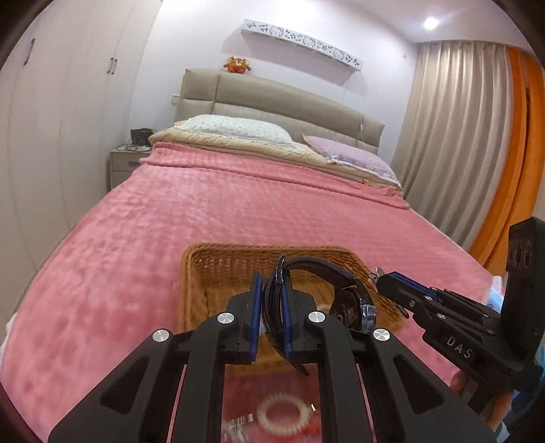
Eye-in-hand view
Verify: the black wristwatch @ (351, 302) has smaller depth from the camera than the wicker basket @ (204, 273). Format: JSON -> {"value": true}
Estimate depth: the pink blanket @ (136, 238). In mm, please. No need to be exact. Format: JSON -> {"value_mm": 340}
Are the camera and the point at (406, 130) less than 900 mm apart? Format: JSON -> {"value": false}
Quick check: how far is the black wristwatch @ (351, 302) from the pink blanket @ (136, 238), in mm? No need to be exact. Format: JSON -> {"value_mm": 383}
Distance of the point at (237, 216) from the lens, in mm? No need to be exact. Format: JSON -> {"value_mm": 526}
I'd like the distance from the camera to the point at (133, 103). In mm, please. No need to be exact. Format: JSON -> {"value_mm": 1324}
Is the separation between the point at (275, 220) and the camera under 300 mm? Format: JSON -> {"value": false}
